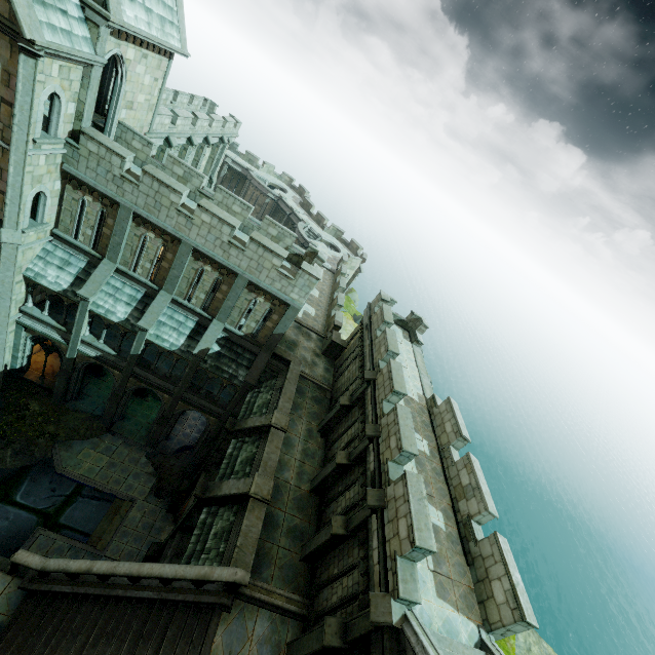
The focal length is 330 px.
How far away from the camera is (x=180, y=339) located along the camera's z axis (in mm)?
18821

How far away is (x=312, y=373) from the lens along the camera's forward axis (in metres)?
21.5

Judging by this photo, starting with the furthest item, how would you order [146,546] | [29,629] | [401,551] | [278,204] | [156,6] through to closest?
[278,204] > [146,546] > [156,6] > [29,629] > [401,551]

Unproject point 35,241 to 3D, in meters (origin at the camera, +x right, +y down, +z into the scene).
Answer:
(-14.64, -4.30, 16.44)

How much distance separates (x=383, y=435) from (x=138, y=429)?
18.8 metres

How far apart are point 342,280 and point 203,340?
1703 centimetres

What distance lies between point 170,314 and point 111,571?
12068 millimetres

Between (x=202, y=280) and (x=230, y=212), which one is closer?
(x=202, y=280)

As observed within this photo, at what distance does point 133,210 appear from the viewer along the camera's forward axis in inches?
633

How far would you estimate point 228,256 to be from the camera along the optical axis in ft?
55.4

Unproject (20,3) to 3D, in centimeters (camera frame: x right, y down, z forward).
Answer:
(-961, -1012, 1024)

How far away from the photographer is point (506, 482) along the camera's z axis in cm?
7750

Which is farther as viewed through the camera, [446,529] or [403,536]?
[446,529]

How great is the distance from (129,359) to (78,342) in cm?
293

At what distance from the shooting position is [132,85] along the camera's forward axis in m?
16.8

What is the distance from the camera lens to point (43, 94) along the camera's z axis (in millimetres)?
12648

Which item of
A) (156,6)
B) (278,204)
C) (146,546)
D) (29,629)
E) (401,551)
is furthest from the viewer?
(278,204)

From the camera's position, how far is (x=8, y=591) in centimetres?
1083

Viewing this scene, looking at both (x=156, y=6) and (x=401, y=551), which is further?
(x=156, y=6)

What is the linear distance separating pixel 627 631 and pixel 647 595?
25.6 meters

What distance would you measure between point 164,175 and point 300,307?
9.08 metres

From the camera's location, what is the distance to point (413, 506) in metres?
9.40

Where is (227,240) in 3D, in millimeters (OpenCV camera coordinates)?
(-5046, -4373, 16508)
